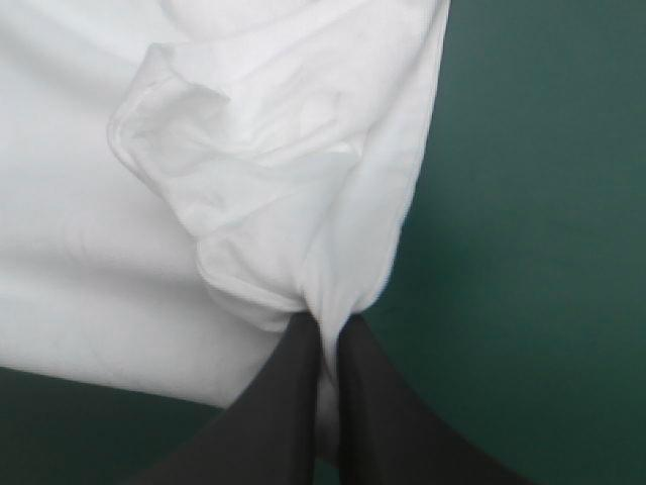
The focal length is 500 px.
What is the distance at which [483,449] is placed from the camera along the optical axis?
0.236 m

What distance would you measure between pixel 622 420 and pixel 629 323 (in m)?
0.045

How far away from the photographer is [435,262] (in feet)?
0.757

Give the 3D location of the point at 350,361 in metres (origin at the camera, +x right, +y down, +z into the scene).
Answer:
(0.005, 0.027, 0.095)

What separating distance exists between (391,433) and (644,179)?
198 mm

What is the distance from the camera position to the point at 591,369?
0.226 meters

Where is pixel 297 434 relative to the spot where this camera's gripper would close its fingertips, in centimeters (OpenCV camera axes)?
(-0.5, -0.1, -5.1)

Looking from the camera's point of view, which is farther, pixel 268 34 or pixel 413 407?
pixel 268 34

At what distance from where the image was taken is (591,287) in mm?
223

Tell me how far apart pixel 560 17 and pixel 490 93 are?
0.041 meters

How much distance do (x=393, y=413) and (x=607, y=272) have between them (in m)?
0.184

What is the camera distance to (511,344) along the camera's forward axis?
23.0cm

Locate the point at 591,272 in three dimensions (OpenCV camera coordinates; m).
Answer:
(0.119, 0.023, 0.222)

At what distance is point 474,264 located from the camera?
0.228 metres

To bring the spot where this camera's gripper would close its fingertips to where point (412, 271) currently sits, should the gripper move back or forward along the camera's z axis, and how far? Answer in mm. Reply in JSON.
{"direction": "forward", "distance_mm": 110}

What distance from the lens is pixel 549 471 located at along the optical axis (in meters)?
0.232

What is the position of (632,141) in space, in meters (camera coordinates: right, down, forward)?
(0.132, -0.033, 0.214)

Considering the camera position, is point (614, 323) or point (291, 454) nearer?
point (291, 454)

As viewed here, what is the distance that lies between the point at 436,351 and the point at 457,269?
0.040 metres

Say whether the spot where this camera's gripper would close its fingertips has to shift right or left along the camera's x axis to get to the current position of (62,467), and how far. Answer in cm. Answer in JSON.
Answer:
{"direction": "left", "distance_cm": 13.4}

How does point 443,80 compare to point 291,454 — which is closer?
point 291,454

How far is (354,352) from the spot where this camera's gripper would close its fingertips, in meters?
0.026

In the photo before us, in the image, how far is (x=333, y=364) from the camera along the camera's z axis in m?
0.107

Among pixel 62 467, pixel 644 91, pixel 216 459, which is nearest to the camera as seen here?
pixel 216 459

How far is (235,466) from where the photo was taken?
62mm

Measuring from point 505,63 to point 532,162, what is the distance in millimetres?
44

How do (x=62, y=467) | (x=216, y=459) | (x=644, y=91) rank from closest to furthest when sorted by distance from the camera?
(x=216, y=459) → (x=644, y=91) → (x=62, y=467)
